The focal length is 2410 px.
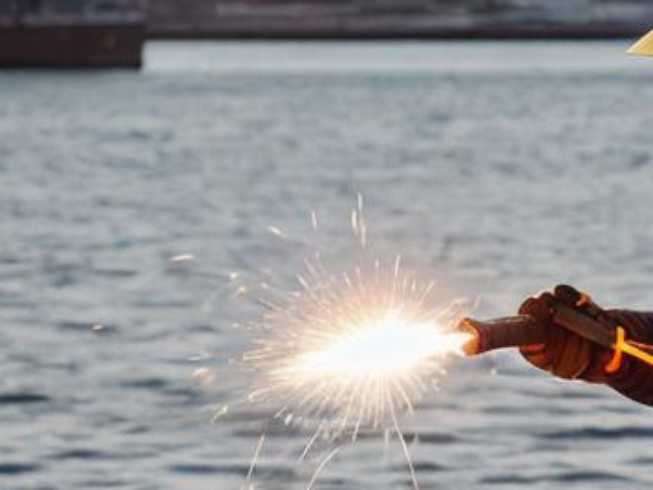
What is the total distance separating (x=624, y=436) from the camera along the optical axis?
16647 millimetres

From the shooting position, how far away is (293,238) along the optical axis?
3763 cm

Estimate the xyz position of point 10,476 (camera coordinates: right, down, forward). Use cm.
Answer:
(-201, 147, 1528)

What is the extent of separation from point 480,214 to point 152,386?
72.8 feet

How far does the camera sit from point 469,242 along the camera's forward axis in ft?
117

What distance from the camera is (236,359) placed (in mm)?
22174

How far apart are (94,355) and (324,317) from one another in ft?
8.70

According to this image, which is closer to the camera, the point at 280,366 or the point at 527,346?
the point at 527,346

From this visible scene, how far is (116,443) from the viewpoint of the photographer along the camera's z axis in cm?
1666

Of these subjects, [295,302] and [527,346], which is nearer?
[527,346]

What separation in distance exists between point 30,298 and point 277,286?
3.71 meters

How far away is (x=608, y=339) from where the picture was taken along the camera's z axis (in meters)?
4.63

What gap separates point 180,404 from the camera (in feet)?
61.9

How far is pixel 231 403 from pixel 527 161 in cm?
3970

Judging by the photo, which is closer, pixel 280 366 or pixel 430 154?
pixel 280 366

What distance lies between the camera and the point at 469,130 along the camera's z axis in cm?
7215

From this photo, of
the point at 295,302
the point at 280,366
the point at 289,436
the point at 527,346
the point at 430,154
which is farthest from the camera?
the point at 430,154

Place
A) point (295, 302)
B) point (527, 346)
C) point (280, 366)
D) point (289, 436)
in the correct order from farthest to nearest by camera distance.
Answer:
point (295, 302)
point (280, 366)
point (289, 436)
point (527, 346)

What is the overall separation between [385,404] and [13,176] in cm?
3425

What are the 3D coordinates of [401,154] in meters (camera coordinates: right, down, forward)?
(1.89, -2.29, 61.29)

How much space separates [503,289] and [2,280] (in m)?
6.25

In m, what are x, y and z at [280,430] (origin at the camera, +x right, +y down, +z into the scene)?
(-0.33, 1.32, 17.20)

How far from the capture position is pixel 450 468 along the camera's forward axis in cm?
1570
